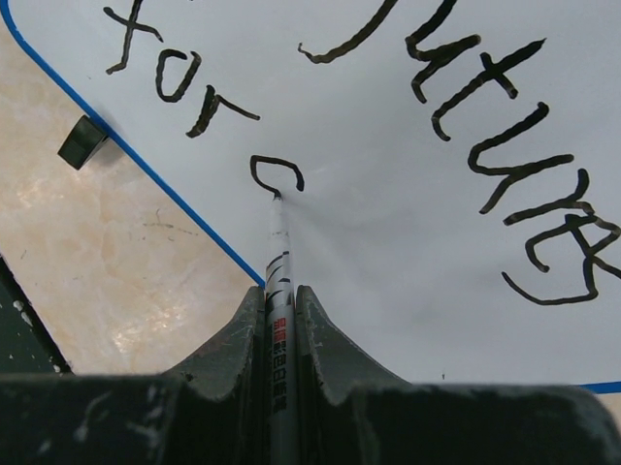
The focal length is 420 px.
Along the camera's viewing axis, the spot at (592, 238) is 5.4 inches out.
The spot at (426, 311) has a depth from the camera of 7.8 inches.
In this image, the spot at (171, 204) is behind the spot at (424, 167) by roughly 3.9 inches.
